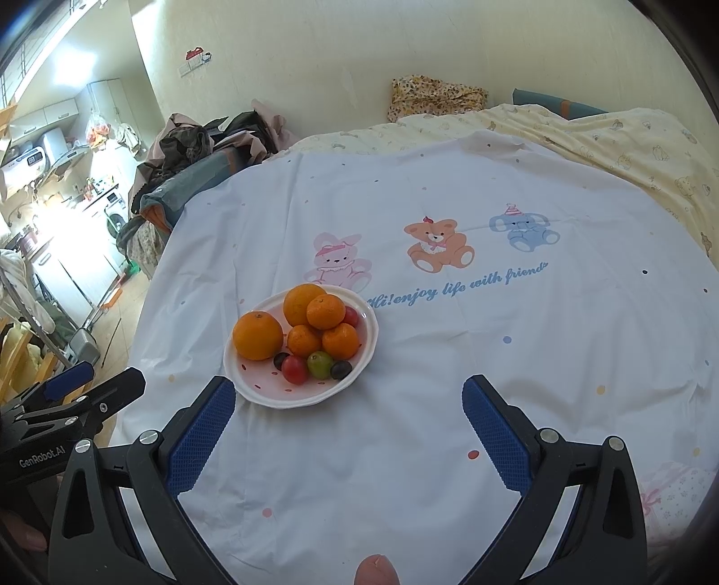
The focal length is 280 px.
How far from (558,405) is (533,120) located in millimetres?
1053

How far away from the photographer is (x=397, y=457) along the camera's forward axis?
21.9cm

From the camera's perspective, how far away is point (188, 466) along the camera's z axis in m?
0.067

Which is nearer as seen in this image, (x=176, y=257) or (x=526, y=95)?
(x=176, y=257)

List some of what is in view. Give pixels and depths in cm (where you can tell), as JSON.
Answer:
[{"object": "white plate", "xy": [270, 392], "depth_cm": 29.5}, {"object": "floral cushion", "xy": [436, 97], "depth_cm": 122.3}, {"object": "yellow quilt", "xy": [629, 135]}]

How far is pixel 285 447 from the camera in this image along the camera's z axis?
0.249 metres

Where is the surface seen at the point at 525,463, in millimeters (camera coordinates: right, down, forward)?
(50, 47, 56)

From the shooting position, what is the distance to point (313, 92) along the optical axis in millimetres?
1230

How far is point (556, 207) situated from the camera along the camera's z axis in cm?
40.9

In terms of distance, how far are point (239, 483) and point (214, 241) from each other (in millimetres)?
472

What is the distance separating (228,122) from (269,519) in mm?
1679

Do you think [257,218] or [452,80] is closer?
[257,218]

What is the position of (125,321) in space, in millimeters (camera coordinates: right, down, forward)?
(-1564, 152, 1475)

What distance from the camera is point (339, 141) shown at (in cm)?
89.7

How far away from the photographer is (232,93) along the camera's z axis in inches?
45.80

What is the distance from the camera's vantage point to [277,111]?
50.10 inches

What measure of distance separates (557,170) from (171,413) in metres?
0.900
